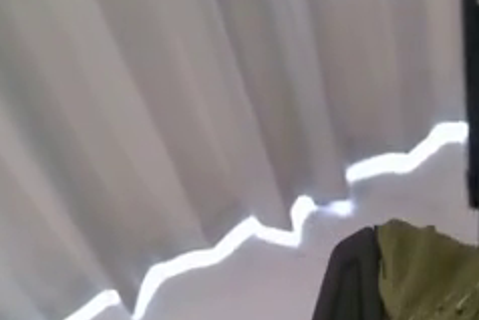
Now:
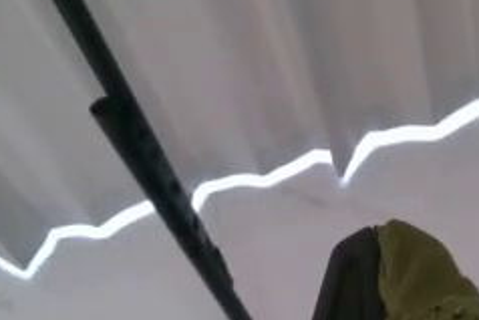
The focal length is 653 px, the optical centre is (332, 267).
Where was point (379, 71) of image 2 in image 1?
[148, 210]
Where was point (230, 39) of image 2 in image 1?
out of view
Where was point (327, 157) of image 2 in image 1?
[115, 298]
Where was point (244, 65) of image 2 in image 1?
[10, 226]
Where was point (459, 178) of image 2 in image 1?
[243, 293]
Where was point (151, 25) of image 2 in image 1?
out of view
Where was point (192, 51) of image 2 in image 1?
out of view
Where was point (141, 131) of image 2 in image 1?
out of view
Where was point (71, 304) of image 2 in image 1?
out of view
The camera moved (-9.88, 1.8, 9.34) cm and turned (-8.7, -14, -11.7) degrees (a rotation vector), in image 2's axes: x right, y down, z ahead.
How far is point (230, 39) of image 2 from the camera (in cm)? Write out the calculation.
Same point in image 1: out of view, so can't triangulate
Depth ≈ 125.6 cm
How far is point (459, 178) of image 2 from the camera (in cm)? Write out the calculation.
Same point in image 1: (243, 293)
Lens distortion: small
Without the rotation = (243, 293) rotated by (8.7, 14, 11.7) degrees = (409, 191)
Shift in x = 409 - 459 = -50 px
Pixels from centre = 409 - 332 = 77 px
Depth = (focal length * move right - pixels from centre * move ahead) / shift = (653 * (-9.88) - 77 * 9.34) / (-50) = (-6451.64 - 719.18) / (-50) = -7170.82 / (-50) = 143.4 cm
